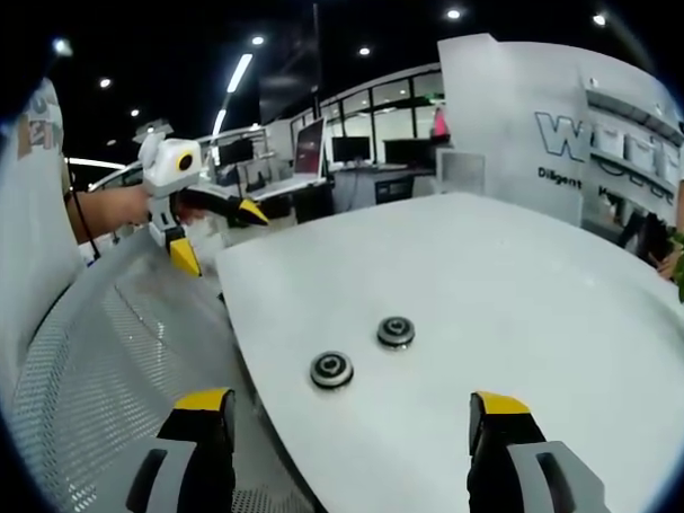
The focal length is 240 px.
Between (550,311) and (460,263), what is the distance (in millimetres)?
196

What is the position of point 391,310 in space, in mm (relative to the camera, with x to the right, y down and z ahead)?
(67, 73, 314)

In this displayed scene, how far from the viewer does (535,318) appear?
0.814ft

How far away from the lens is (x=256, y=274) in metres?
0.449

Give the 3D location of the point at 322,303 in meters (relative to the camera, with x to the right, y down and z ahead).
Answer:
(-0.028, 0.069, 0.342)

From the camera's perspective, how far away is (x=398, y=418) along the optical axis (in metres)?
0.172

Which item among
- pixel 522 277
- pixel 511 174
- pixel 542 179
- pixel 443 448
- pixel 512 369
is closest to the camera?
pixel 443 448

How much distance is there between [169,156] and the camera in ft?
0.673

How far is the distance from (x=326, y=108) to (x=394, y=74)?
143.0 cm

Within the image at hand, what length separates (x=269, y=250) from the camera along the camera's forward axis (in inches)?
21.62

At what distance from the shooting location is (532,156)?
4.094 feet

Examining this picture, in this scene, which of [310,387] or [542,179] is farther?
[542,179]

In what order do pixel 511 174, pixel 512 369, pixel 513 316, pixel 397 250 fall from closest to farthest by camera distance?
pixel 512 369 → pixel 513 316 → pixel 397 250 → pixel 511 174

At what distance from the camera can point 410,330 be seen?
0.817ft

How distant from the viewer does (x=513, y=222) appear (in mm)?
607

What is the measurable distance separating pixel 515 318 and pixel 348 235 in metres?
0.419

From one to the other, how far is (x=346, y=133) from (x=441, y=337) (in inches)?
150.14

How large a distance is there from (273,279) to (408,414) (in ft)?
1.072

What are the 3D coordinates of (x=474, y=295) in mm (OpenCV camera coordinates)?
(200, 57, 316)

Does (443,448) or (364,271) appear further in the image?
(364,271)

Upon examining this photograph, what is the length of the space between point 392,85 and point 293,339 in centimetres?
337.6

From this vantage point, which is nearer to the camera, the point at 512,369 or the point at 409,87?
the point at 512,369

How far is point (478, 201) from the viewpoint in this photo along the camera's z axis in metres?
0.854
